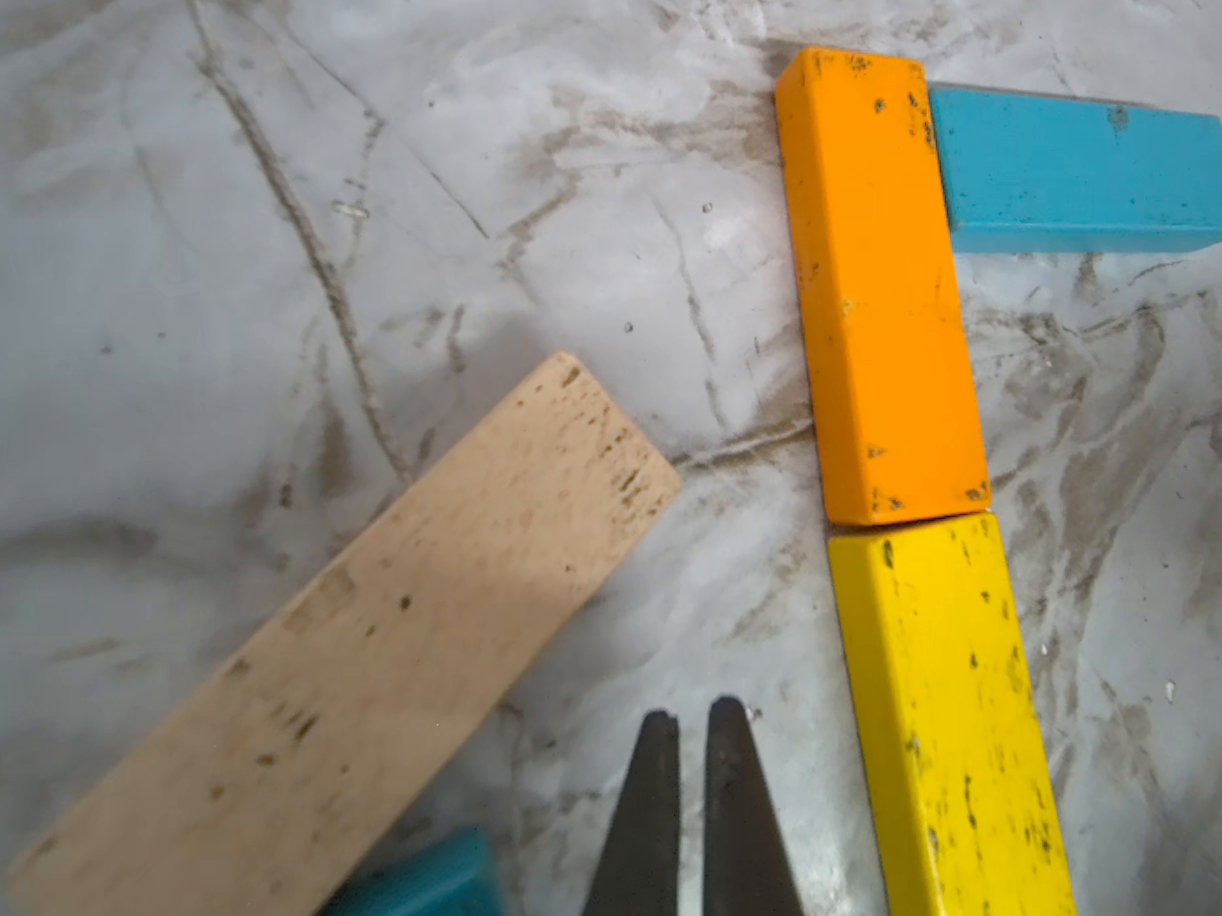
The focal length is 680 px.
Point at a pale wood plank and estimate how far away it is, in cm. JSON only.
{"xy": [364, 654], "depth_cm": 9.0}
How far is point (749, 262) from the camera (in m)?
0.14
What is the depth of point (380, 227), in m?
0.11
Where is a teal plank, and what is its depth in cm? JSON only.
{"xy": [1081, 171], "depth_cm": 15.0}
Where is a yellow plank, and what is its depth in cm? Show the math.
Position in the image: (946, 726)
Edge pixels: (863, 754), (1038, 724)
Span in the image = sqrt((1038 - 863)^2 + (754 - 724)^2) = 178 px
Physical span ≈ 3.2 cm
Depth = focal length * physical span / span in the image = 680 * 3.2 / 178 = 12.2 cm
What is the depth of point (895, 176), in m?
0.13
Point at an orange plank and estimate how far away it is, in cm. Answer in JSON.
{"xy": [880, 282], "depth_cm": 12.8}
